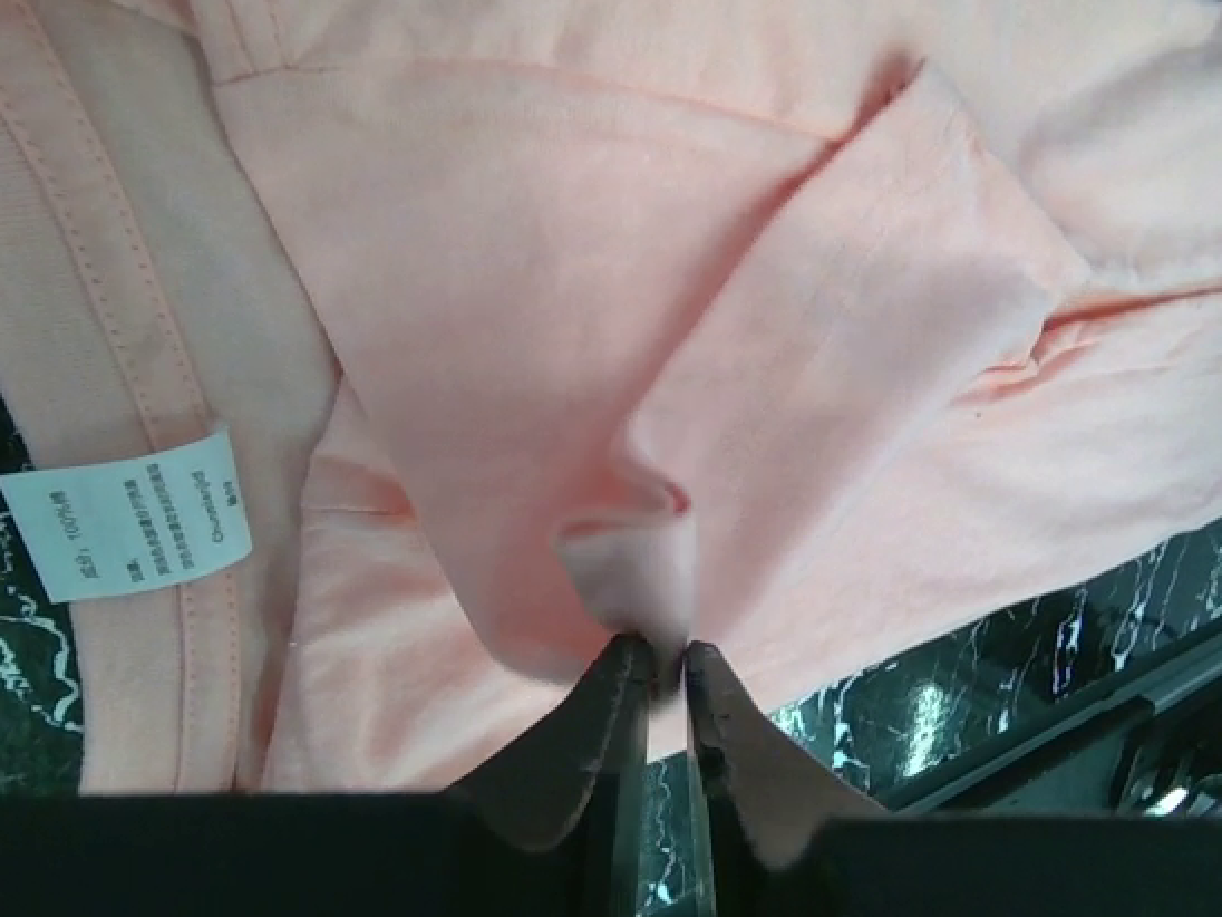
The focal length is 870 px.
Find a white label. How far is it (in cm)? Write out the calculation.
Location: (150, 523)
Endpoints: (114, 463), (142, 590)
Size in pixels = sqrt((142 - 114)**2 + (590 - 463)**2) = 130 px
Actual size ~ 2.4 cm
Distance = focal length * actual size / size in pixels = 870 * 2.4 / 130 = 16.1 cm
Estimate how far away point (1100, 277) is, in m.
0.309
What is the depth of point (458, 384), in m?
0.182
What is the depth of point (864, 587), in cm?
29.7
